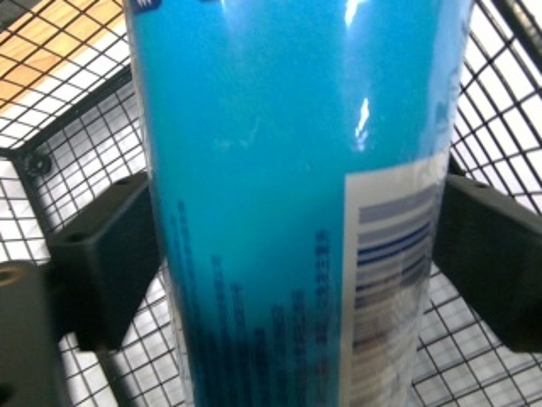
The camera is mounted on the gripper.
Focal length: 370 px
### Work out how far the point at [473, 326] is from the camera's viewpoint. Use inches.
Depth: 6.2 inches.

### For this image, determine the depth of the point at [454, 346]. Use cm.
Roughly 15.8 centimeters.

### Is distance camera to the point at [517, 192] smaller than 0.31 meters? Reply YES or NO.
YES

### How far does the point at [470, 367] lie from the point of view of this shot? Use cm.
About 15.7 centimeters.

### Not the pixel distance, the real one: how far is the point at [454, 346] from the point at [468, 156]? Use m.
Looks like 0.083 meters.

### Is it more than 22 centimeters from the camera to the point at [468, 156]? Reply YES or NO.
NO

